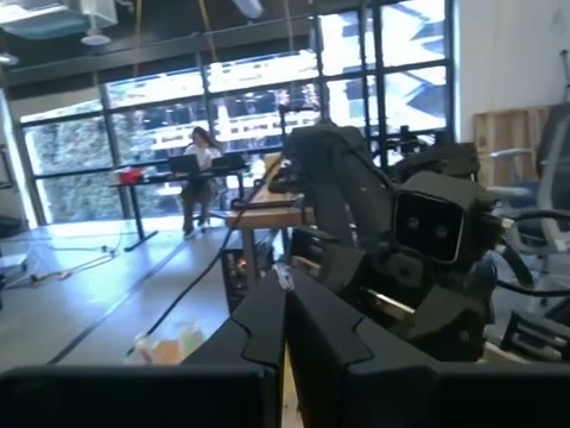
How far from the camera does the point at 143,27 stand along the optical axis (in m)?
4.34

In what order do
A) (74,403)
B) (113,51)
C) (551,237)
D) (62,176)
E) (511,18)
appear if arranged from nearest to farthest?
(74,403) → (551,237) → (511,18) → (113,51) → (62,176)

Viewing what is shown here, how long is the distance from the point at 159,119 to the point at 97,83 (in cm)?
90.1

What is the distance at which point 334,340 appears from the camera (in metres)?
0.07

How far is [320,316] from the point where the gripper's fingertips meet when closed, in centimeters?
3.4

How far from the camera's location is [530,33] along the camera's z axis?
374.3 centimetres

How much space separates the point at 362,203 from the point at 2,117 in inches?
229.70

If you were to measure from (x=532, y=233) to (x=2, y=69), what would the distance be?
5.88m

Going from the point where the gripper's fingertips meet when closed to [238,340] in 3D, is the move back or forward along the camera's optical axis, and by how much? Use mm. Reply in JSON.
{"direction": "back", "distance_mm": 45}

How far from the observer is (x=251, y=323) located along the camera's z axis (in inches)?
2.81

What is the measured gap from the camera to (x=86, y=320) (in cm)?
277.7

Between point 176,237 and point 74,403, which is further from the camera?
point 176,237

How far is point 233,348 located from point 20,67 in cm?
596.3

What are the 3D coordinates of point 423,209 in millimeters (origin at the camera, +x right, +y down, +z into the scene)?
(86, -2, 250)

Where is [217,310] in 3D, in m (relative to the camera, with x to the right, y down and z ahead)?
(-0.487, 0.697, 2.732)

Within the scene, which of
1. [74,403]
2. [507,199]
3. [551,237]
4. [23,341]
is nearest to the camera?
[74,403]

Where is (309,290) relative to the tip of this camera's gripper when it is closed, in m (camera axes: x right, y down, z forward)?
(0.005, -0.002, -0.020)

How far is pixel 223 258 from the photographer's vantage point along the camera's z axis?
2.53 metres

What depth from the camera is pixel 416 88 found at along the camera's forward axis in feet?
13.72

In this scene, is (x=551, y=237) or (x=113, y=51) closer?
(x=551, y=237)

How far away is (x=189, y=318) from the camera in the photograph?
267.3cm

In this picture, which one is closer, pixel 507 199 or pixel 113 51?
pixel 507 199

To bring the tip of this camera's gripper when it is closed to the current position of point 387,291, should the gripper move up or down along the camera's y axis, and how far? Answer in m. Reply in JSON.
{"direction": "down", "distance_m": 0.031}

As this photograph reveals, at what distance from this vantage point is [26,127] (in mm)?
4770

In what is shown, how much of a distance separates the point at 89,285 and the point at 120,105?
7.601 ft

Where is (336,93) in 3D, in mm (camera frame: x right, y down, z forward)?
(558, -1325, 4309)

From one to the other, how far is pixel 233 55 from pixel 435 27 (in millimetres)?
2115
